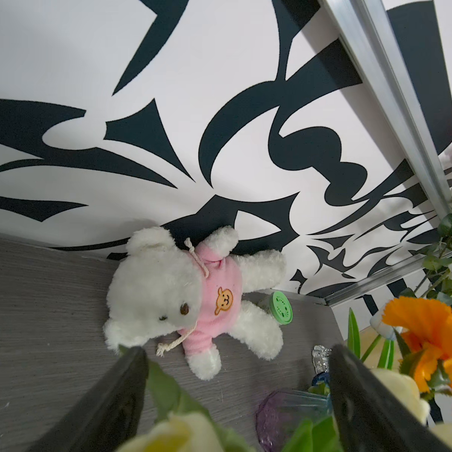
The gripper's remaining advance to be level with the teddy bear at (178,297) is 0.174m.
The arm's lateral step to align the jaws with the teddy bear at (178,297) is 0.068m left.
